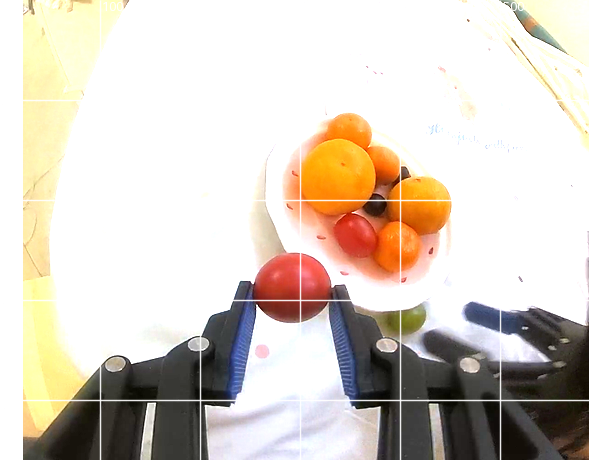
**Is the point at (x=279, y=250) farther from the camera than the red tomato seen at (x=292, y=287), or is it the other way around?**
The point at (x=279, y=250)

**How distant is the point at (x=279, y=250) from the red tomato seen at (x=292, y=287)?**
10.9 centimeters

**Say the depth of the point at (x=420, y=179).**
24.4 centimeters

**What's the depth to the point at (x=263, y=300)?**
11.0 centimeters

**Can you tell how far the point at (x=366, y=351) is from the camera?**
7.9 centimeters

